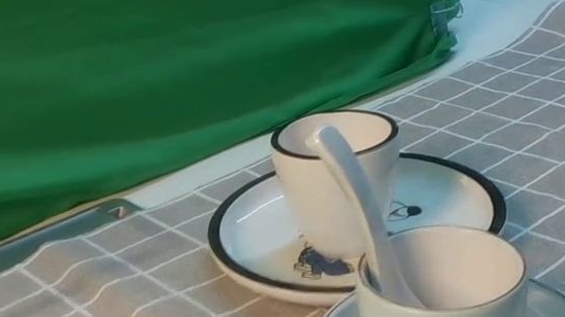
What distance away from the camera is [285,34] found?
2.666 feet

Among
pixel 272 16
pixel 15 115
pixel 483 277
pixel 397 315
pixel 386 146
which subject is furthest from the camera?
pixel 272 16

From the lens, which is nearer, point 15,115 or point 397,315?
point 397,315

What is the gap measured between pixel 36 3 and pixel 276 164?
232 millimetres

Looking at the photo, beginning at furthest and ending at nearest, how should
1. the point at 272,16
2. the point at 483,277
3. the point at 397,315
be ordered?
the point at 272,16 > the point at 483,277 > the point at 397,315

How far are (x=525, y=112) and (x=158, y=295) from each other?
1.210ft

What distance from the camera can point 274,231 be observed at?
0.617 m

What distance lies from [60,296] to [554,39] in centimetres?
58.1

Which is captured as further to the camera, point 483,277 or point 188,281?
point 188,281

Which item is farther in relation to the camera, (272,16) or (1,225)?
(272,16)

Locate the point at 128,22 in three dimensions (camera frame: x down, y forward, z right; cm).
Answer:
(-10.2, 71.6, -11.5)

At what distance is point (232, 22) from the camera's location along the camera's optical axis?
2.548 feet

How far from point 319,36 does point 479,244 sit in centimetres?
45.4

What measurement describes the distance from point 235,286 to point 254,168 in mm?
176

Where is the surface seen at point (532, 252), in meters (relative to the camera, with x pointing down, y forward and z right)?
(0.058, 0.567, 0.155)

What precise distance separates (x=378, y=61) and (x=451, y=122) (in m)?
0.132

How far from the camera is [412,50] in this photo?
0.911 meters

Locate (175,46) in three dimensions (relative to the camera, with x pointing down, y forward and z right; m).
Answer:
(-0.087, 0.746, -0.083)

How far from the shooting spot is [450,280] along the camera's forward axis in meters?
0.417

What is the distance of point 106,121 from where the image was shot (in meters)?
0.718

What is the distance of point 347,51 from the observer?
862mm

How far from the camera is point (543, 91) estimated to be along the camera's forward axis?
0.816m

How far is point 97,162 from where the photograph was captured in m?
0.715
